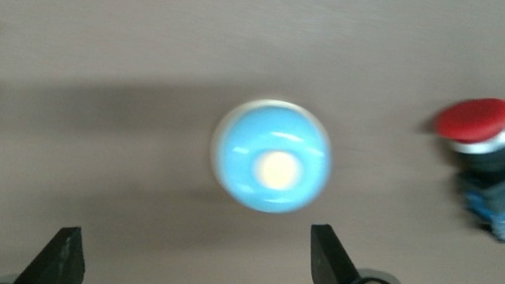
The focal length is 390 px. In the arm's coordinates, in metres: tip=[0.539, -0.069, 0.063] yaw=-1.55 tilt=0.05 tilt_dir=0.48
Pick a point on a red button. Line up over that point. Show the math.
Red button: at (473, 120)
Where the gripper would land: (205, 182)
Error right in the image ≈ 0.144 m
Error up in the image ≈ 0.040 m
Image right, in the arm's axes = (cos(yaw), sin(yaw)) = (cos(-1.55), sin(-1.55)) = (0.021, -1.000)
Image up, in the arm's axes = (-sin(yaw), cos(yaw)) = (1.000, 0.021)
Move = error right · image right + error up · image up = 0.144 · (0.021, -1.000) + 0.040 · (1.000, 0.021) = (0.043, -0.143) m
New position = tip + move = (0.539, -0.069) + (0.043, -0.143) = (0.582, -0.212) m
Length of the move = √(0.043² + (-0.143)²) = 0.149 m
Lined up to begin with (within 0.02 m)? 0.149 ≥ 0.02, so no
